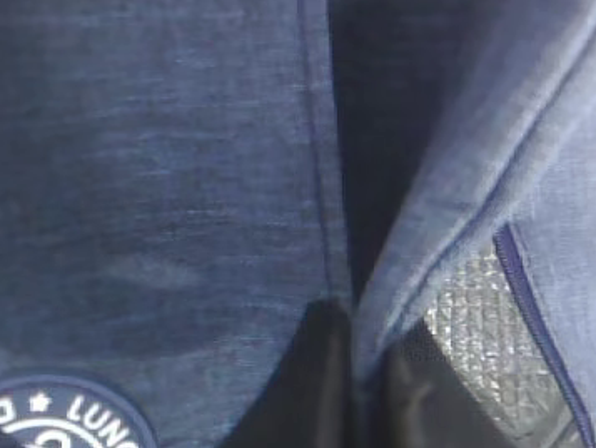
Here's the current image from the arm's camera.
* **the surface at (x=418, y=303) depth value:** 10.1 centimeters
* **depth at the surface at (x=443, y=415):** 8.8 centimeters
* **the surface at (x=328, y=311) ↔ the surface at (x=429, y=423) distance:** 3.1 centimeters
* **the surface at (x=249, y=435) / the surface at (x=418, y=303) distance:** 2.8 centimeters
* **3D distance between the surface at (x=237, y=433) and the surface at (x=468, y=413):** 2.4 centimeters
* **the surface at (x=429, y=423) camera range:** 8.6 centimeters
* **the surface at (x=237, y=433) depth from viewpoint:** 8.6 centimeters
